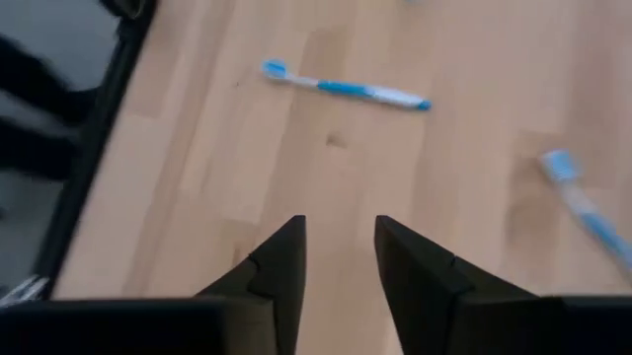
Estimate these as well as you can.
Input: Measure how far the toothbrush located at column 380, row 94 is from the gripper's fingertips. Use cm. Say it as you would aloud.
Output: twenty-six centimetres
